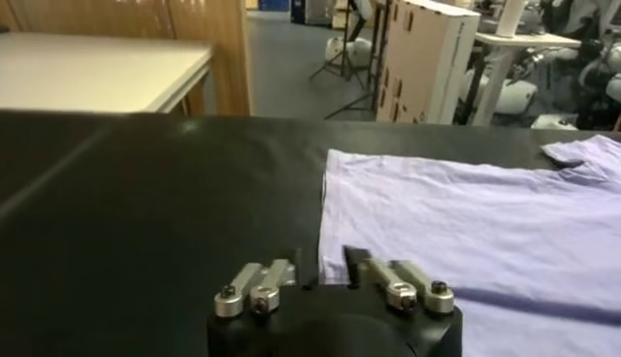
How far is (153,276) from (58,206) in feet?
0.536

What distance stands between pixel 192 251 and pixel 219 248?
0.025 metres

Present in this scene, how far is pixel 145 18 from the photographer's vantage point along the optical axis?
3.802 feet

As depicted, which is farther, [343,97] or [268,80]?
[268,80]

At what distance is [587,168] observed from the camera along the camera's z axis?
41.4cm

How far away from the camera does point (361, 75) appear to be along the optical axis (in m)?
3.375

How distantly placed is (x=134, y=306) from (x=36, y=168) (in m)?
0.278

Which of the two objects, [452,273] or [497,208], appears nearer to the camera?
[452,273]

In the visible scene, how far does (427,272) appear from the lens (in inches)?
11.04

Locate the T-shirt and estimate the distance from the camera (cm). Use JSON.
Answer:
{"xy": [466, 213], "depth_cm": 34.8}

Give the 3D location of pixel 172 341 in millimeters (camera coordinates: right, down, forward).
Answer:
(-99, 113, 227)

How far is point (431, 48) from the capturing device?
120.1 cm

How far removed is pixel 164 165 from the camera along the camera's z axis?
415mm

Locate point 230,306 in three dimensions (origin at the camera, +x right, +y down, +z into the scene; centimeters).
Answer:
(-3.8, 5.8, 15.1)

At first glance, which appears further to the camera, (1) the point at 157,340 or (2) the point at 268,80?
(2) the point at 268,80

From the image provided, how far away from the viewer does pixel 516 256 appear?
0.298m

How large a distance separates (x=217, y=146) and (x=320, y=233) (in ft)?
0.743

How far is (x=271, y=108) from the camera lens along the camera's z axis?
2662 millimetres
